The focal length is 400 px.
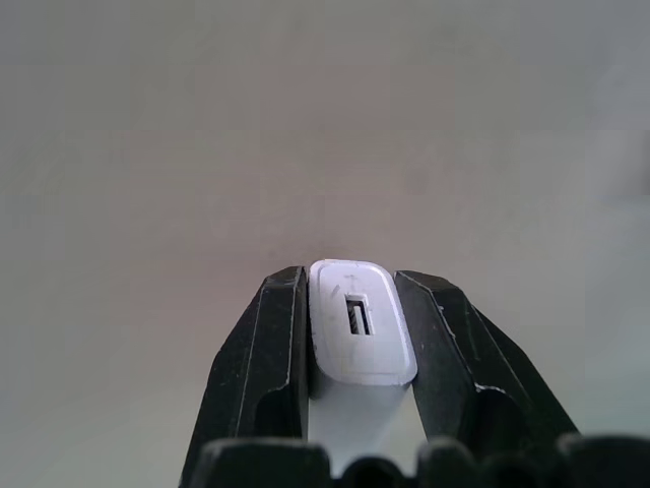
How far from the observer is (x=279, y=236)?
4.37 inches

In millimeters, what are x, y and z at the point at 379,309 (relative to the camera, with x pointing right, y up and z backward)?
(14, -16, -94)

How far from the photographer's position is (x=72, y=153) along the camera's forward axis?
84mm

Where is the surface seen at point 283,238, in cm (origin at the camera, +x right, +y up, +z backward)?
(-1.0, 0.1, -11.2)

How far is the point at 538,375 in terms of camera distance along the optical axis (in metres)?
0.065

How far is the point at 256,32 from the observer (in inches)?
3.14

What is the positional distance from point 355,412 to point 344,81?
0.242 ft

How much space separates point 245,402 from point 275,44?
0.068 metres

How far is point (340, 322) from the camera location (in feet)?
0.293

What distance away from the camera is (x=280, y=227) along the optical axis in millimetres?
109

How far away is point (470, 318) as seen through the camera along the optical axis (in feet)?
0.241

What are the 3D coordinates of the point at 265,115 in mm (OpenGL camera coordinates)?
(-12, 29, -91)

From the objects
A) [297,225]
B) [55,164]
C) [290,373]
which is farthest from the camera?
[297,225]

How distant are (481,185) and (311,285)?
6.4cm

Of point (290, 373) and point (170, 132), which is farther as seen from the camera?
point (170, 132)

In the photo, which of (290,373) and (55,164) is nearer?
(290,373)

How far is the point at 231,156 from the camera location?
0.094 metres

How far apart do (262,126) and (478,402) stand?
7.1 centimetres

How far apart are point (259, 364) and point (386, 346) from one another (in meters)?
0.033

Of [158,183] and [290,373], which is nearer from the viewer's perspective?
[290,373]

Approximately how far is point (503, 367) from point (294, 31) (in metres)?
0.074

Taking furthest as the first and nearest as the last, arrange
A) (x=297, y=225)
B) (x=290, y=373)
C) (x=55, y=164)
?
(x=297, y=225) > (x=55, y=164) > (x=290, y=373)

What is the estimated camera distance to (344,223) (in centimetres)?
11.6
